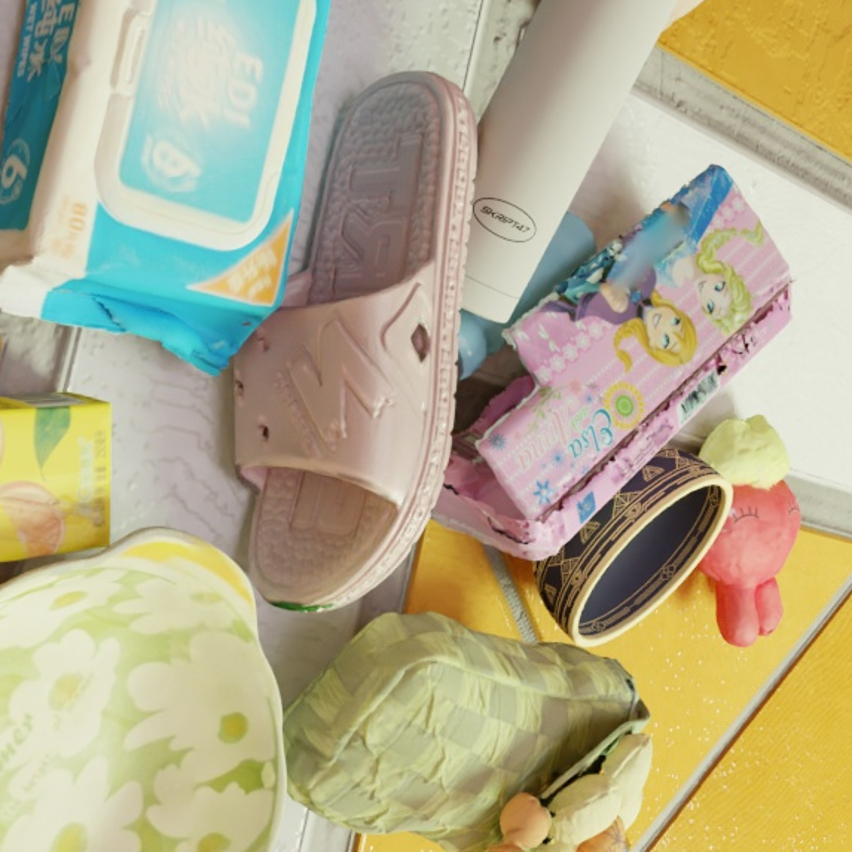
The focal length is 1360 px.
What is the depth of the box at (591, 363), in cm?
67.4
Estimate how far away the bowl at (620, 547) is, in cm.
70.3
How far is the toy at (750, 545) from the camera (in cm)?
80.0
